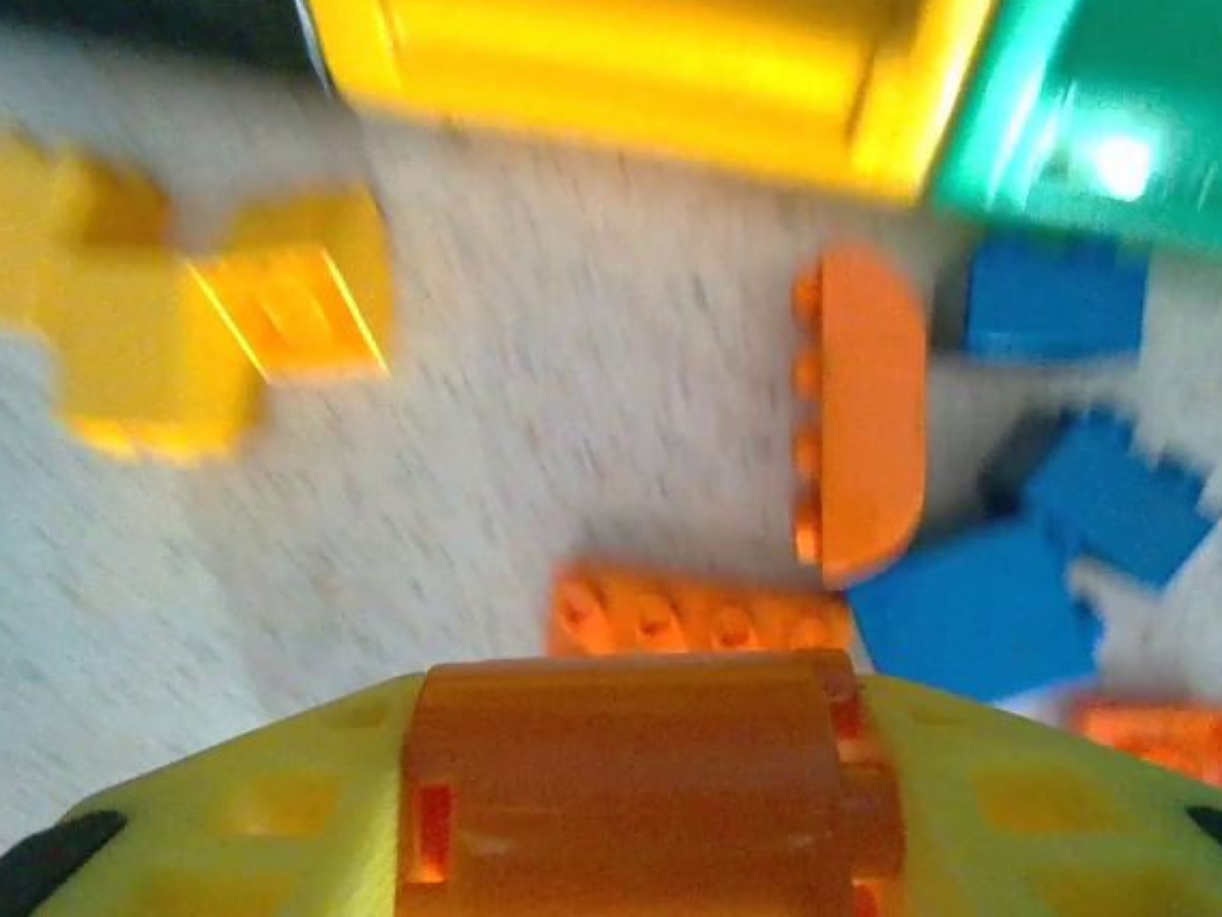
How wide does the small blue brick at pixel (973,617) measure? No need to be exact. Answer: 4cm
What's the 3D distance the small blue brick at pixel (973,617) to the orange brick at pixel (1199,744)? No need to be exact. Answer: 6cm
